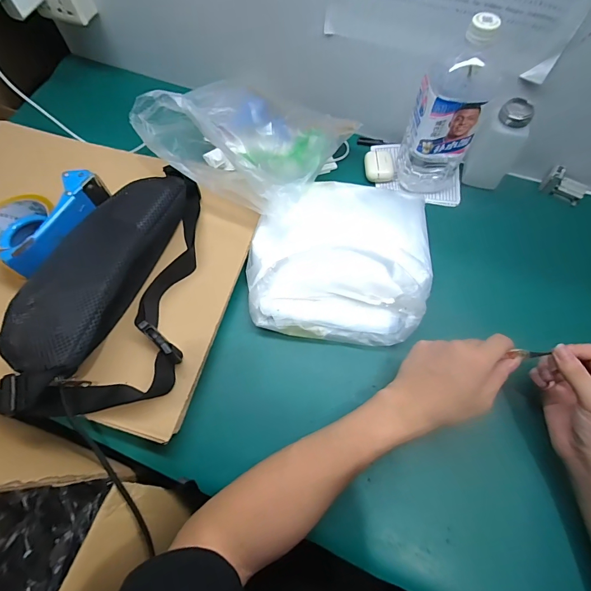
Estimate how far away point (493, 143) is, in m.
0.488
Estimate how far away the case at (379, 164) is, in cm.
56.4
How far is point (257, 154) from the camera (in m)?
0.439
